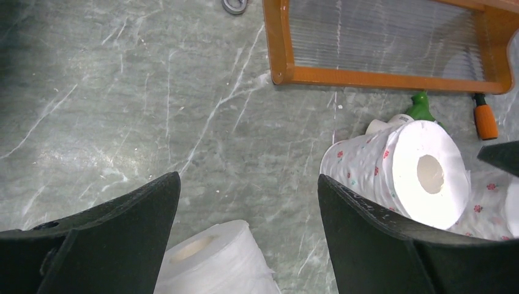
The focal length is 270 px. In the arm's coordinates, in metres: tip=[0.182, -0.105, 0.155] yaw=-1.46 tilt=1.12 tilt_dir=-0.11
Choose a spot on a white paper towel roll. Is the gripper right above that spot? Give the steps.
White paper towel roll: at (399, 165)
Where the gripper would land: (195, 187)
Error right in the image ≈ 0.161 m
Error up in the image ≈ 0.021 m
Image right, in the arm's axes = (cos(yaw), sin(yaw)) = (cos(-1.46), sin(-1.46)) = (0.111, -0.994)
Image up, in the arm's axes = (-sin(yaw), cos(yaw)) = (0.994, 0.111)
Move = error right · image right + error up · image up = 0.161 · (0.111, -0.994) + 0.021 · (0.994, 0.111) = (0.039, -0.158) m
New position = tip + move = (0.182, -0.105) + (0.039, -0.158) = (0.221, -0.263) m
Distance to move = √(0.039² + (-0.158)²) = 0.163 m
Lined up (within 0.02 m)? 0.163 ≥ 0.02, so no
